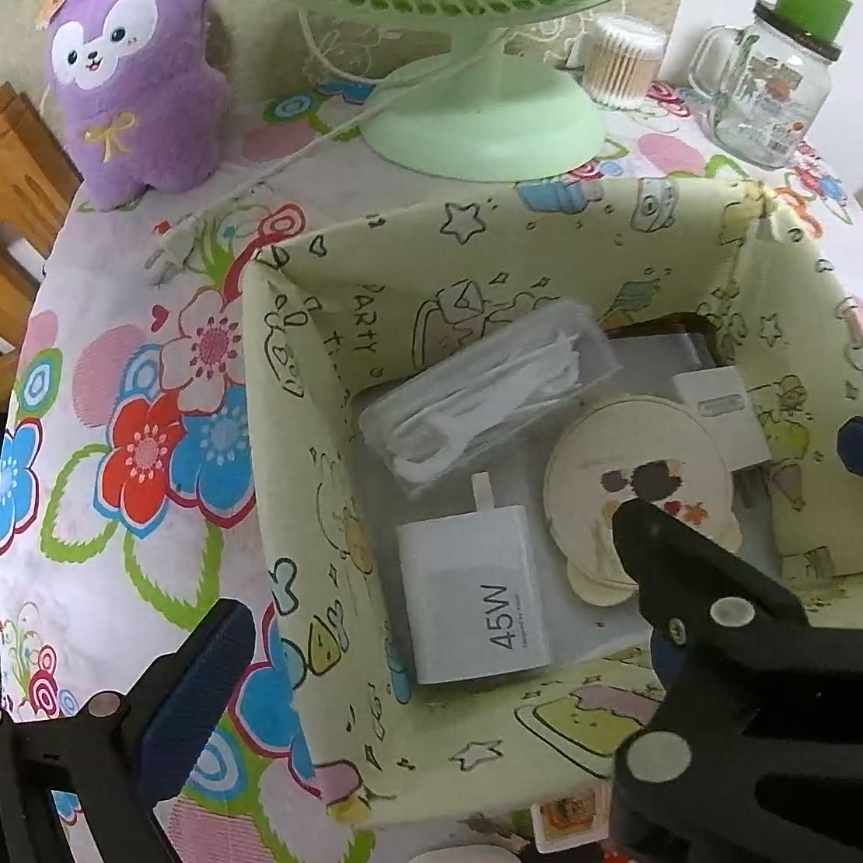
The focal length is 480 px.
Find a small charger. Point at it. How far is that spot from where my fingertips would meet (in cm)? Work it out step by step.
Where the fingertips would meet: pixel (448, 591), depth ≈ 13.1 cm
Small charger: pixel (468, 571), depth ≈ 15.5 cm
Ahead = object depth - fingertip depth = 15.5 - 13.1 = 2.4 cm
Right of the fingertips ≈ 0.6 cm
Down from the fingertips ≈ 0.0 cm
Total distance = √(ahead² + right² + down²) = √(2.4² + 0.6² + 0.0²) = 2.5 cm
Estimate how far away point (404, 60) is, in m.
0.289
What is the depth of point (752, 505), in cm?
18.2
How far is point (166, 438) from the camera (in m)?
0.208
